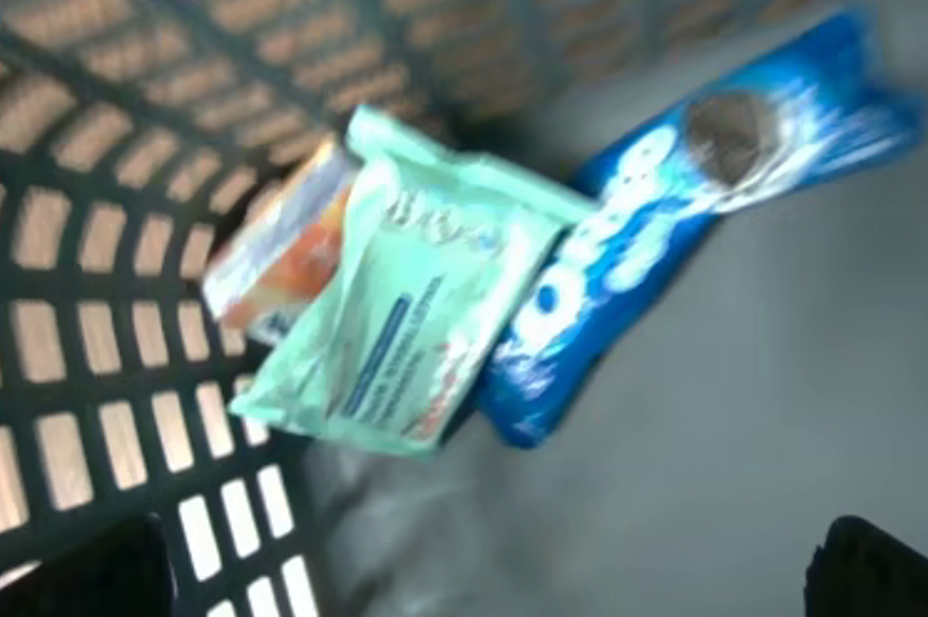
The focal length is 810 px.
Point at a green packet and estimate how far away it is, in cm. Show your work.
Location: (456, 222)
Opposite edges: (355, 444), (476, 155)
Span in the image = √((476 − 355)² + (444 − 155)²) = 313 px
True span ≈ 10.8 cm
Distance = focal length × true span ÷ span in the image = 810 × 10.8 ÷ 313 = 27.9 cm
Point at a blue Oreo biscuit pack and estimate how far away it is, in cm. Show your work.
Location: (792, 123)
Opposite edges: (485, 366), (875, 53)
Span in the image = √((875 − 485)² + (366 − 53)²) = 500 px
True span ≈ 17.4 cm
Distance = focal length × true span ÷ span in the image = 810 × 17.4 ÷ 500 = 28.2 cm
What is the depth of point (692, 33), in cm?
27.6
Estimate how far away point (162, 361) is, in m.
0.263
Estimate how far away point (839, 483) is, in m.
0.282
